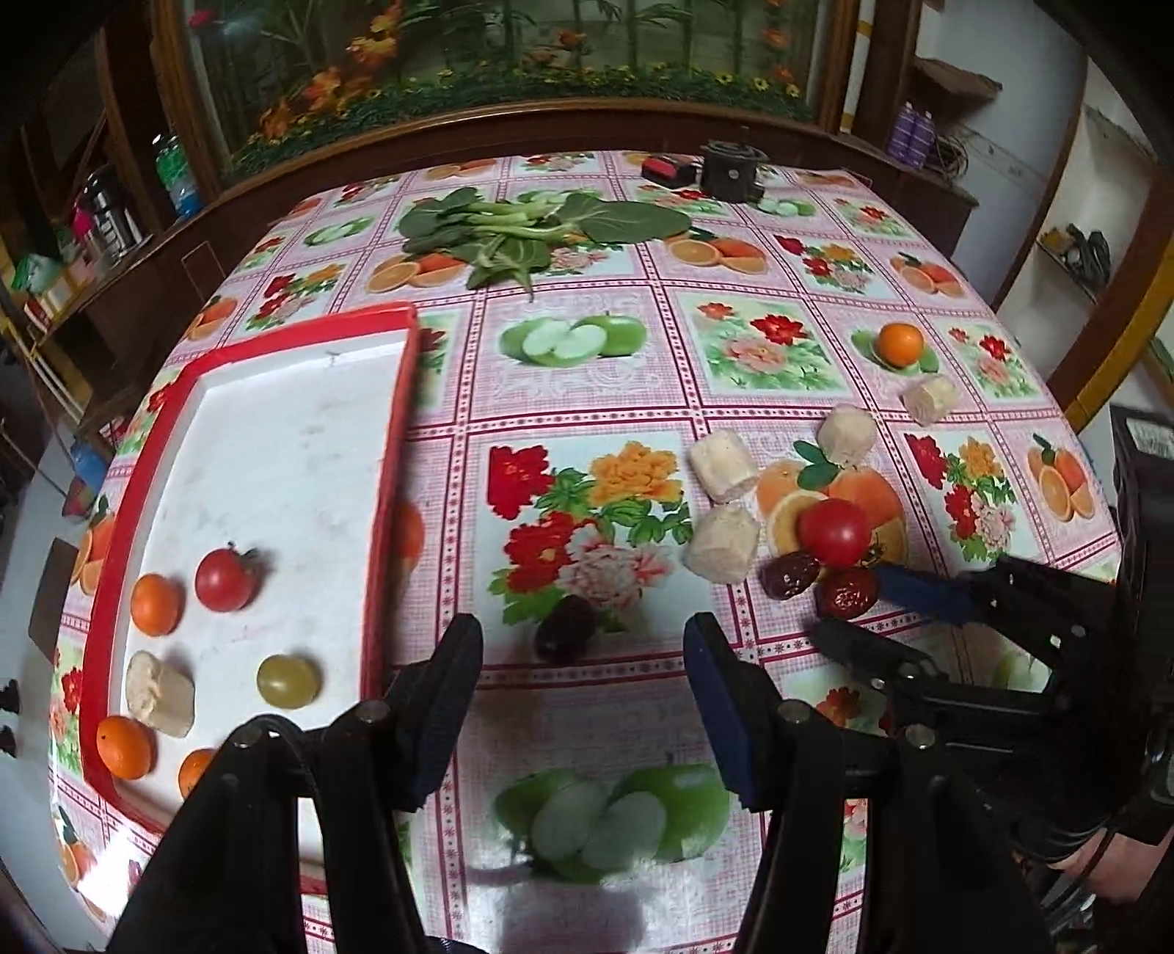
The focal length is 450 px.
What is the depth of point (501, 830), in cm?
13.2
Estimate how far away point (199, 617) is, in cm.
16.6
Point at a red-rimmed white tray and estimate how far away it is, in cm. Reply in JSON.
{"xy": [392, 439], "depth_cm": 18.5}
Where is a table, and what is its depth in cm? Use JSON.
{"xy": [602, 412], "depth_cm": 22.6}
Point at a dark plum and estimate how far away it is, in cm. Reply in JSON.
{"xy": [563, 625], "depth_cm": 15.8}
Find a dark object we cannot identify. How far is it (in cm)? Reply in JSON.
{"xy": [730, 170], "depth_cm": 34.9}
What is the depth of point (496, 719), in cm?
15.5
